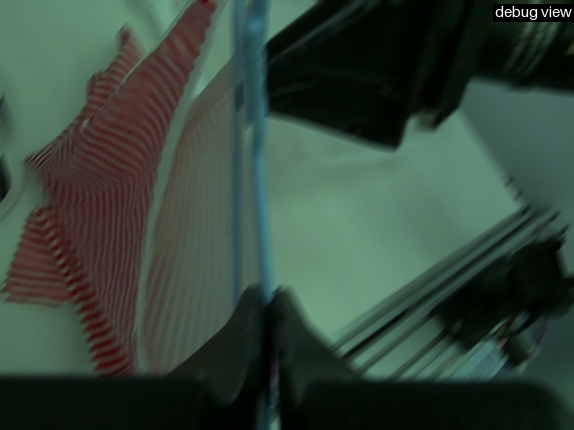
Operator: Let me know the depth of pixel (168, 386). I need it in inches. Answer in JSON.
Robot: {"value_in": 1.3}
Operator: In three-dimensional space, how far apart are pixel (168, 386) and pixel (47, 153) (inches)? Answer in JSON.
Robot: {"value_in": 16.7}
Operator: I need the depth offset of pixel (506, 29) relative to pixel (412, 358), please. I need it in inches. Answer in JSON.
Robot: {"value_in": -13.7}
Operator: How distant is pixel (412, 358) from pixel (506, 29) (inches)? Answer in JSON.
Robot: {"value_in": 17.1}
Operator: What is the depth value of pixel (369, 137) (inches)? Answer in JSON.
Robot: {"value_in": 8.5}
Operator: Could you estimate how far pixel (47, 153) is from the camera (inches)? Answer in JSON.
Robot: {"value_in": 15.6}
